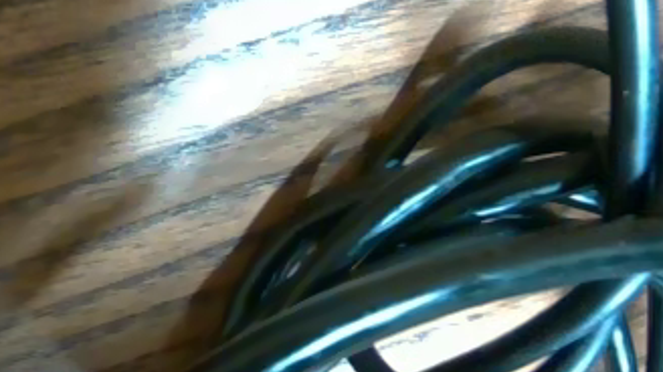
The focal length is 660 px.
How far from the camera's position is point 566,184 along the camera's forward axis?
3.54 inches

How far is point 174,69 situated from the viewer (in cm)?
7.3

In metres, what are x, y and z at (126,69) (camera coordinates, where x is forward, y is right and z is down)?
(0.071, -0.023, -0.013)

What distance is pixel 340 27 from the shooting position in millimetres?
80

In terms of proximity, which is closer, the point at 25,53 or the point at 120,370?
the point at 25,53

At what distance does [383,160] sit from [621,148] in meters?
0.029

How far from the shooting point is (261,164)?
0.273 feet

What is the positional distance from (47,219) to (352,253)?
0.037m

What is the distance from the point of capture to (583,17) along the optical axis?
95 mm

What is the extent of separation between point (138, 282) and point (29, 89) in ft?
0.093

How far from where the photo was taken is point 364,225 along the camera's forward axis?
0.083 metres

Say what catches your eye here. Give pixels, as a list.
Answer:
- cables (488, 253)

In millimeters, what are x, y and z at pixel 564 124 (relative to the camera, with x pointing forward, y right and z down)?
(93, 30, -8)

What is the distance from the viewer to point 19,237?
0.073m

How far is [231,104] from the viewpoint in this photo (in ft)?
0.256

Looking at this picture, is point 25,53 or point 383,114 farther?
point 383,114
